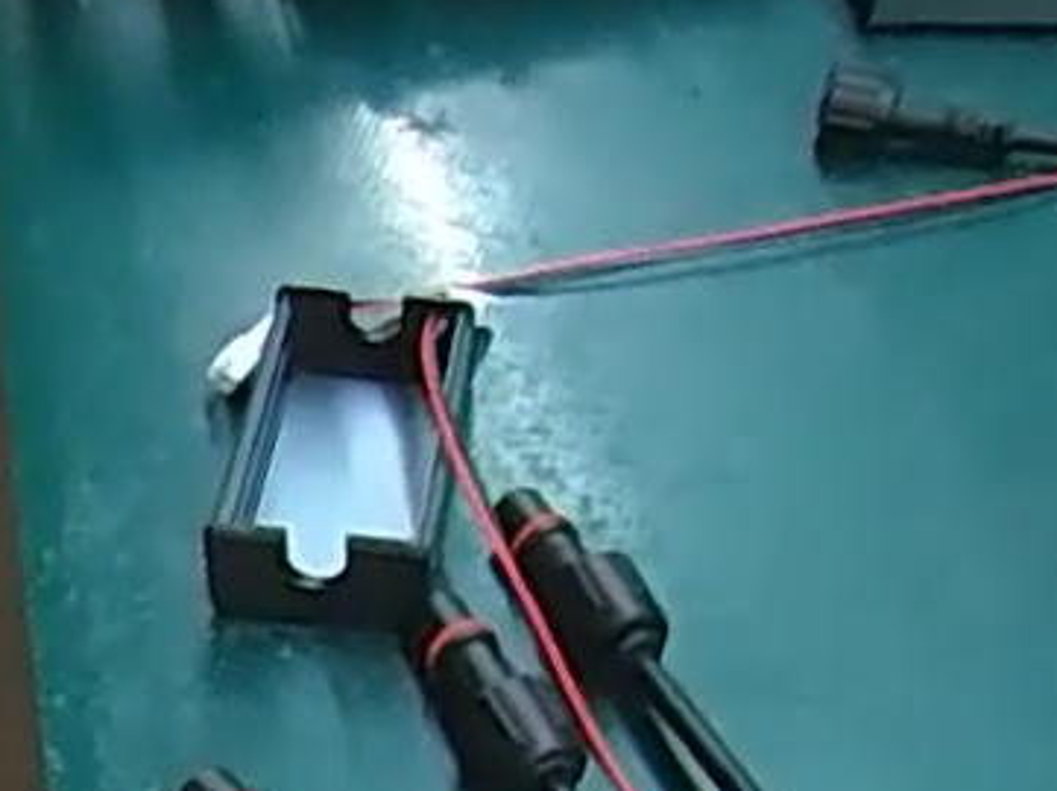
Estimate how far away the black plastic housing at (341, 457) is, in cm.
28.0
